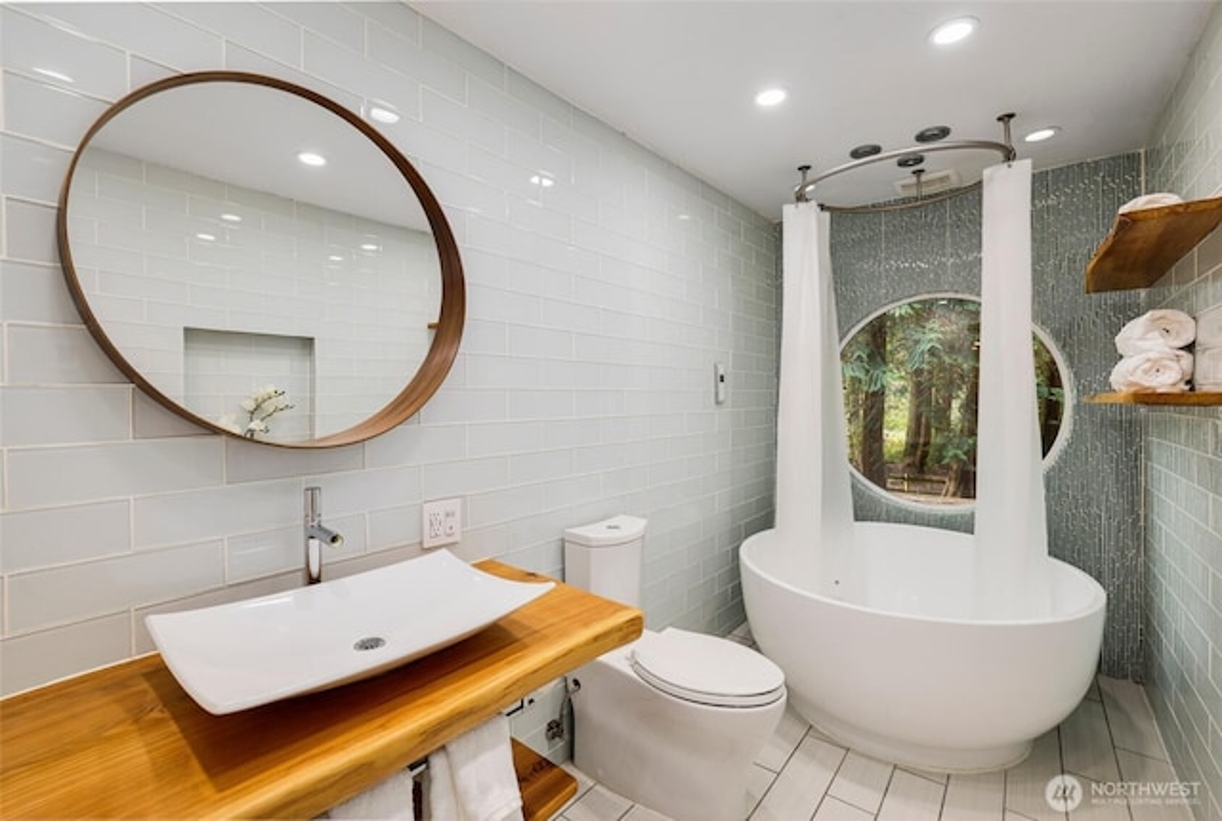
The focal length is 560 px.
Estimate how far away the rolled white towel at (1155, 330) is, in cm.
175.9
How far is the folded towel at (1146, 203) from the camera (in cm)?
159.6
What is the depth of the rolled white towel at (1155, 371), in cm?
172.2
